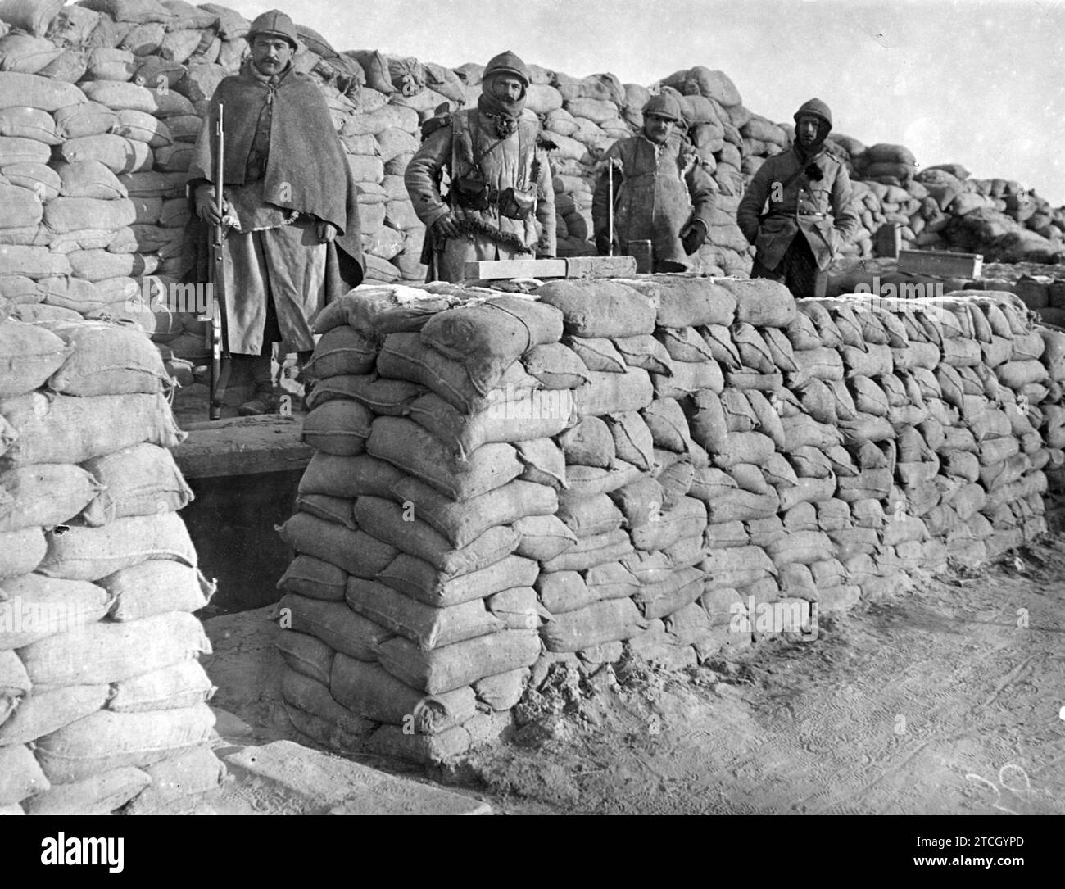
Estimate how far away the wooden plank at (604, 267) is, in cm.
453.9
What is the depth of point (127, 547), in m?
2.707
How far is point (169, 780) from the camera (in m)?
2.705
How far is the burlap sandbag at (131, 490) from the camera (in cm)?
276.2
